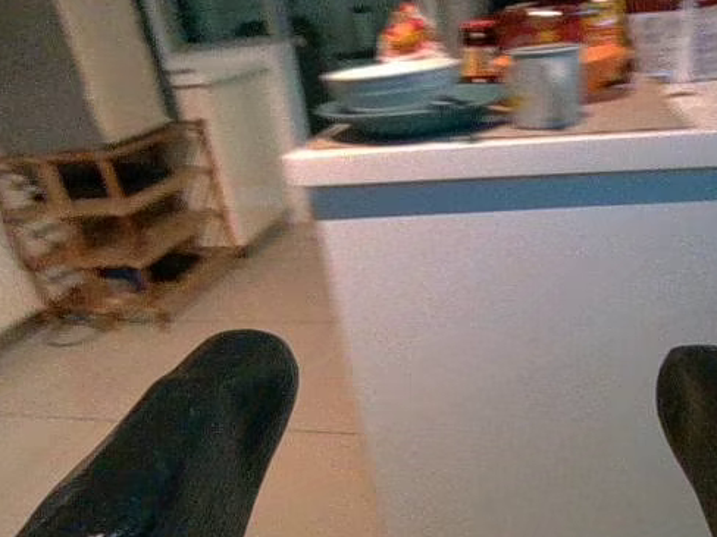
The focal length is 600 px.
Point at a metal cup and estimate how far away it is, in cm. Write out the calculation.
Position in the image: (544, 85)
Edge pixels: (509, 90), (581, 85)
Apparent size = √((581 − 509)² + (90 − 85)²) = 72 px
Physical size ≈ 7.4 cm
Depth = focal length × physical size ÷ apparent size = 600 × 7.4 ÷ 72 = 61.7 cm
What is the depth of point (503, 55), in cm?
90.1
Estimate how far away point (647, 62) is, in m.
0.84
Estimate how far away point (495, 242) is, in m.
0.66
